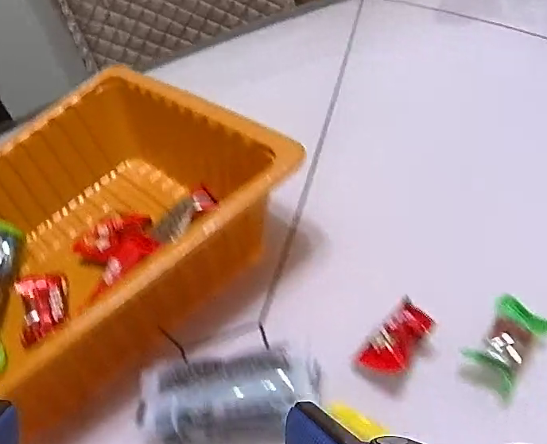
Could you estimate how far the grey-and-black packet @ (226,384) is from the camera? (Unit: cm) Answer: 26.9 centimetres
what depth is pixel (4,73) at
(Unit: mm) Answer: 1354 millimetres
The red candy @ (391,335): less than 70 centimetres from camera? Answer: yes
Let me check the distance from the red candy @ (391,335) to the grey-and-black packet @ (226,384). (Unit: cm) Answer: 8.1 centimetres
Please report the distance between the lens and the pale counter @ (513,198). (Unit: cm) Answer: 33.9 centimetres
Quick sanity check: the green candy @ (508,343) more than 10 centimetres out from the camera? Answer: yes
